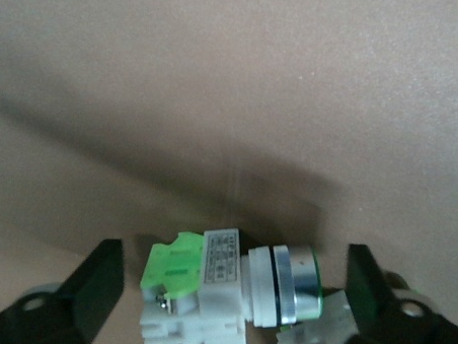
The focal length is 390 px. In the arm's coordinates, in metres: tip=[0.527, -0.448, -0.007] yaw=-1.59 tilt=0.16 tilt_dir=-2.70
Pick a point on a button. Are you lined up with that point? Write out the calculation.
Button: pixel (227, 288)
Spot straight below the gripper: (235, 267)
Error right in the image: about -0.002 m
Error up in the image: about 0.017 m (measured in the arm's xy plane; from this camera angle, the point appears below the landing spot)
Image right, in the arm's axes = (cos(yaw), sin(yaw)) = (cos(-1.59), sin(-1.59)) = (-0.019, -1.000)
Image up, in the arm's axes = (-sin(yaw), cos(yaw)) = (1.000, -0.019)
Move = error right * image right + error up * image up = -0.002 * (-0.019, -1.000) + 0.017 * (1.000, -0.019) = (0.017, 0.002) m
New position = tip + move = (0.527, -0.448) + (0.017, 0.002) = (0.544, -0.446) m
Distance to move = sqrt(0.017^2 + 0.002^2) = 0.017 m
Lined up (within 0.02 m)? 0.017 < 0.02, so yes
